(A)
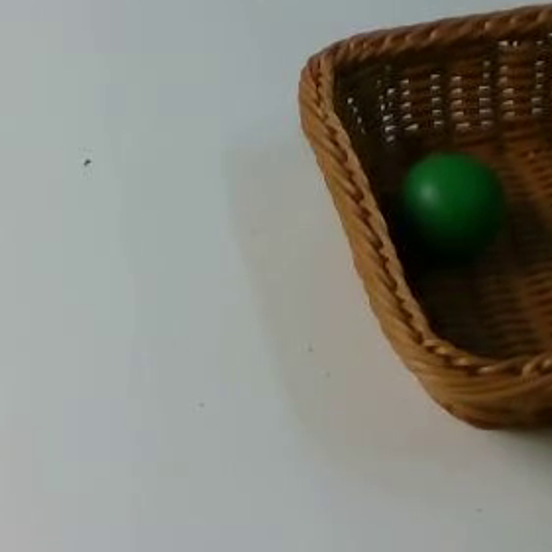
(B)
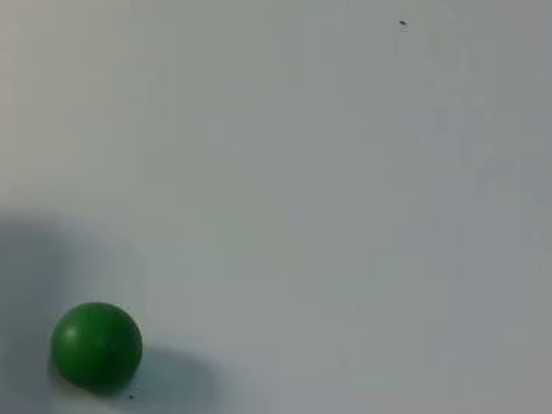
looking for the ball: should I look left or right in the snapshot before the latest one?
Right
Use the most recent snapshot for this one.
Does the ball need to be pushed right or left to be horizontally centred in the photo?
Right
